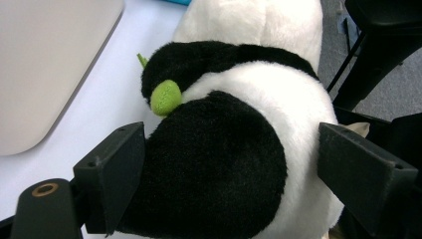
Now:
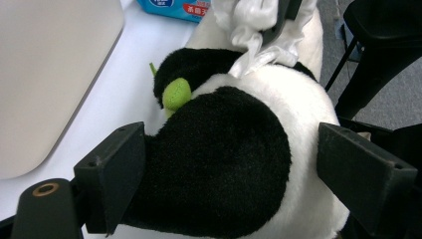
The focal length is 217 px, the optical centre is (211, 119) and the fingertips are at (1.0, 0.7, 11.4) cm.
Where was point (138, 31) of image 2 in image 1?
[138, 14]
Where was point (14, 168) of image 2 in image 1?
[14, 145]
